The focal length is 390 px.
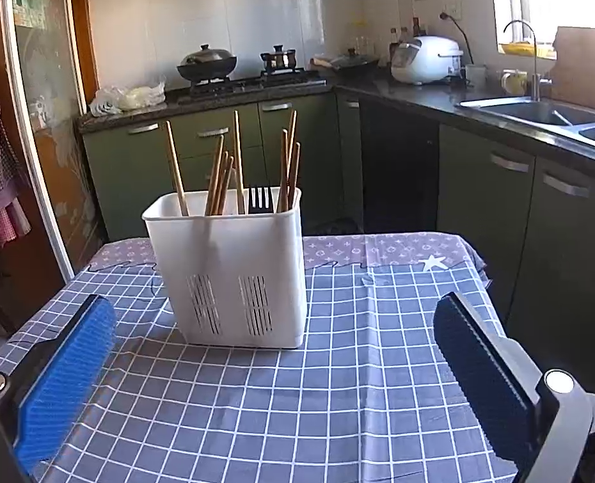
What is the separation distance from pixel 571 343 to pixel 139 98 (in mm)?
2036

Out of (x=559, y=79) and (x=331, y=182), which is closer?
(x=559, y=79)

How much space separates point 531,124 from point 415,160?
1.656 ft

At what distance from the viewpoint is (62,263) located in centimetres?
127.1

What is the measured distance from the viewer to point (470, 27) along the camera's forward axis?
4.808 ft

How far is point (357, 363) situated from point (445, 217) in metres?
0.925

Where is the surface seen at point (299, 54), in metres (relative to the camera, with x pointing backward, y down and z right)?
(-2.200, -1.124, 0.025)

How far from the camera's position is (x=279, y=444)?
11.59 inches

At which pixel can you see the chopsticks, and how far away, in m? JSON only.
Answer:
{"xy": [226, 169], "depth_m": 0.315}

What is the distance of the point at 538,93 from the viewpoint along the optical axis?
1.099 metres

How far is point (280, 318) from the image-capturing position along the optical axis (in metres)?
0.376

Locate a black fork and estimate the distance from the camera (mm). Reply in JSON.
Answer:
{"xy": [259, 200], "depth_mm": 381}

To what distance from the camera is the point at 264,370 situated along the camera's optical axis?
37.3cm

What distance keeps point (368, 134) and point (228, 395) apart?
4.671 feet

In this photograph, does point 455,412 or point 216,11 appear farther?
point 216,11

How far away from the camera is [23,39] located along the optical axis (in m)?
1.039

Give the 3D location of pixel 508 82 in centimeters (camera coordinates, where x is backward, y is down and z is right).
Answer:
(-118.6, -54.2, 77.3)

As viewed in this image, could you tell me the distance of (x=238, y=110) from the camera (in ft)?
5.771

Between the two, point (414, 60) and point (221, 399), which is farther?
point (414, 60)
